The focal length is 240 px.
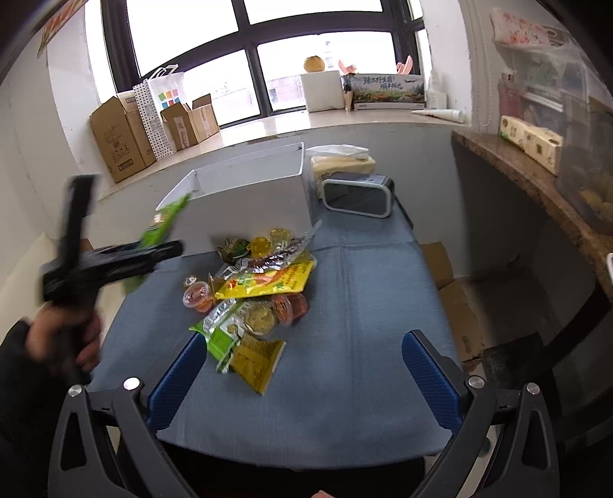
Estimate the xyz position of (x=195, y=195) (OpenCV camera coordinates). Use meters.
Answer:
(-0.264, -0.171, 0.520)

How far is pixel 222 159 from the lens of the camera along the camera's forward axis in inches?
24.39

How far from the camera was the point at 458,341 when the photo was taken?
2.030ft

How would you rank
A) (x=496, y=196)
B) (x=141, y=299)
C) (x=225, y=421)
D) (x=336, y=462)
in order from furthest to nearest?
(x=496, y=196) > (x=141, y=299) > (x=225, y=421) > (x=336, y=462)

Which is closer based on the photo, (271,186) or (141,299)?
(271,186)

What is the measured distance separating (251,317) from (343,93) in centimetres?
87.0

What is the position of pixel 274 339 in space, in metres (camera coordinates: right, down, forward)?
(-0.035, 0.092, 0.276)

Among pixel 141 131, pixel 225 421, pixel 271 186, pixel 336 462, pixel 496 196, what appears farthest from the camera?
pixel 141 131

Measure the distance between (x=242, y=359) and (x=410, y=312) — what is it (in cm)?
20.7

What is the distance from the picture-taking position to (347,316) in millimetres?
283

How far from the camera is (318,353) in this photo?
255mm

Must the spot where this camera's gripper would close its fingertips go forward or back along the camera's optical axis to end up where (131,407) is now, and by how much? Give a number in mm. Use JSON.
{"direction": "back", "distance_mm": 78}

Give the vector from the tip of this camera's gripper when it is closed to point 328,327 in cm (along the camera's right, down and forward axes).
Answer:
(3.0, 4.0, 14.8)

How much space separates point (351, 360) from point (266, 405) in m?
0.105

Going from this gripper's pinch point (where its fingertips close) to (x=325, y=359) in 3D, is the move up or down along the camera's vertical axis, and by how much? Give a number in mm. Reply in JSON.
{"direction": "down", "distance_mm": 69}

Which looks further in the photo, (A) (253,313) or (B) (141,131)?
(B) (141,131)

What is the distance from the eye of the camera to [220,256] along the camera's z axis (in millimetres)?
424

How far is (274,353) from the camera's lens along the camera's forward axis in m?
0.256

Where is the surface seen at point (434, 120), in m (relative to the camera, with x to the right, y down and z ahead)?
(0.401, -0.439, 0.535)

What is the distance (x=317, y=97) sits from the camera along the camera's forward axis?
2.546 ft

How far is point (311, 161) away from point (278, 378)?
40.0cm

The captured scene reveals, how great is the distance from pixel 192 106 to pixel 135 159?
1.298ft

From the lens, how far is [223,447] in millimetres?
185

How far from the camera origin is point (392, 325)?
262mm

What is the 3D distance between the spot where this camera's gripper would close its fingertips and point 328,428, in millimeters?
141

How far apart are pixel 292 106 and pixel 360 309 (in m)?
1.092

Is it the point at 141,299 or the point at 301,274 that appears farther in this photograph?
the point at 141,299
